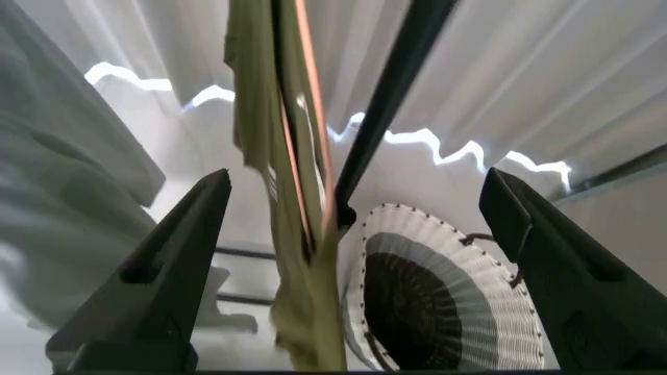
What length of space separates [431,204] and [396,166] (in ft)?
0.664

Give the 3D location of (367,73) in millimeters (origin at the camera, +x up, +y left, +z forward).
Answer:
(359, -115, 1080)

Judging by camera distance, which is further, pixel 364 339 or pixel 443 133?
pixel 443 133

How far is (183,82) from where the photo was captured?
4.149 ft

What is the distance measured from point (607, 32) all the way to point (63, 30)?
1.587 meters

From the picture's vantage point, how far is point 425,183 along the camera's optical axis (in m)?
1.335

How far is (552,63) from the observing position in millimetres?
919

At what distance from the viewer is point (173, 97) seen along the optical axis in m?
1.313

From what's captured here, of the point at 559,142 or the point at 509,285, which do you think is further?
the point at 559,142

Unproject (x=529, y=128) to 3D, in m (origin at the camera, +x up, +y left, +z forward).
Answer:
(0.202, -0.701, 1.187)

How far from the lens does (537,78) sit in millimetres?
978

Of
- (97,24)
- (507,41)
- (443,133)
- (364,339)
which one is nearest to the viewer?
(364,339)

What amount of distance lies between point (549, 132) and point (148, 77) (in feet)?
4.960

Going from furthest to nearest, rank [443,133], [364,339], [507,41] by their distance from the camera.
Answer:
[443,133] → [507,41] → [364,339]

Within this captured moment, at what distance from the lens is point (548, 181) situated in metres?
1.434

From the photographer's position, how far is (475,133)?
50.23 inches

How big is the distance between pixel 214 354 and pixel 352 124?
0.929m

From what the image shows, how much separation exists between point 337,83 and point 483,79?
18.10 inches

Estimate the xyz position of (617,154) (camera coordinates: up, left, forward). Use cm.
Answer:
(11.5, -106.1, 124.0)

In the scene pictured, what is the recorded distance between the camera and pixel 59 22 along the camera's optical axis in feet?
3.533

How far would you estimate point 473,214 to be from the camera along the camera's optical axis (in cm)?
131.5

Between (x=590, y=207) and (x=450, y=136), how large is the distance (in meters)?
0.528

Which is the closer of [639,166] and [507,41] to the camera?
[507,41]
